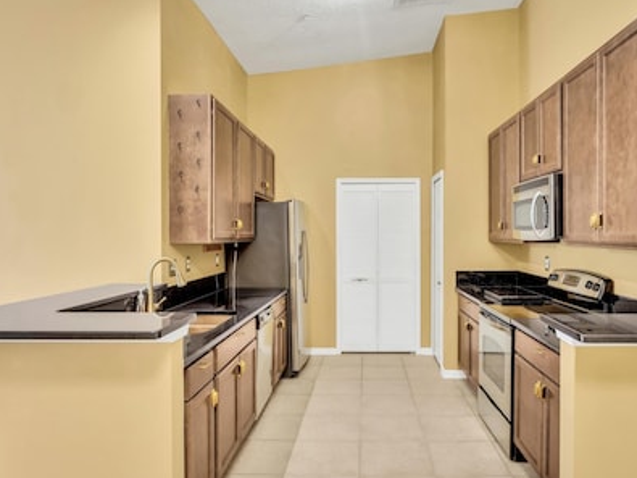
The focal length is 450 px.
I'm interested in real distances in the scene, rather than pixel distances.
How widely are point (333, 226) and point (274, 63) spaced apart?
74.9 inches

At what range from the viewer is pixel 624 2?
246 cm

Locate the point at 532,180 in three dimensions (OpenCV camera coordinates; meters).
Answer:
(1.46, -0.40, 2.91)

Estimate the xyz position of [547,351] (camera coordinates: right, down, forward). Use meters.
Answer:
(1.14, 0.55, 2.12)

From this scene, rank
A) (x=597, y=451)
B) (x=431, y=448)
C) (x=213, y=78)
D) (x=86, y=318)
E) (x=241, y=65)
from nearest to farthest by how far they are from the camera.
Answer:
1. (x=597, y=451)
2. (x=86, y=318)
3. (x=431, y=448)
4. (x=213, y=78)
5. (x=241, y=65)

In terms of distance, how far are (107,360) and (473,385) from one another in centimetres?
301

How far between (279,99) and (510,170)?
9.30 ft

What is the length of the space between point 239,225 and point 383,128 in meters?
2.31

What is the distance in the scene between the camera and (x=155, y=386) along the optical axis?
1.75 meters

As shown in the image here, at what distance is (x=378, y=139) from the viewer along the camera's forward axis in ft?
16.8

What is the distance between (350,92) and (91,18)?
278 cm

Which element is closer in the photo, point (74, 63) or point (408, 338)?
point (74, 63)

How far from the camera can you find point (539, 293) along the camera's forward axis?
357 centimetres

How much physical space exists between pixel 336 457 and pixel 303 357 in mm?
1943

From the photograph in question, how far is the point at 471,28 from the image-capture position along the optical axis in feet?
13.8

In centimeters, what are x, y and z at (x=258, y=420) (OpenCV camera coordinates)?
(-43, 137, 344)

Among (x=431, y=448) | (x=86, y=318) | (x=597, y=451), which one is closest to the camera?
(x=597, y=451)

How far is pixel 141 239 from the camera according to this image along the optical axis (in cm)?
306

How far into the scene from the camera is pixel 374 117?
5109mm

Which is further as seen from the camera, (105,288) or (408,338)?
(408,338)

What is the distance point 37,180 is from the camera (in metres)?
3.20

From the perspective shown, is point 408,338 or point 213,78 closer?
point 213,78

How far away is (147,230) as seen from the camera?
3055 mm
